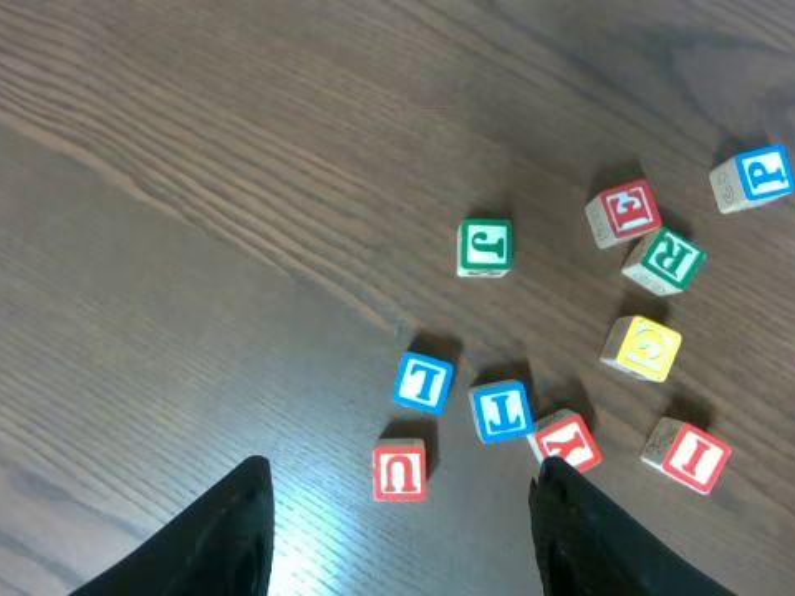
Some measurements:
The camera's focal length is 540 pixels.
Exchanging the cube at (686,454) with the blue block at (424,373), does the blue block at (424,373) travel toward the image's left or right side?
right
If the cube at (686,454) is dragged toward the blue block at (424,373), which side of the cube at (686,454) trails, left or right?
right
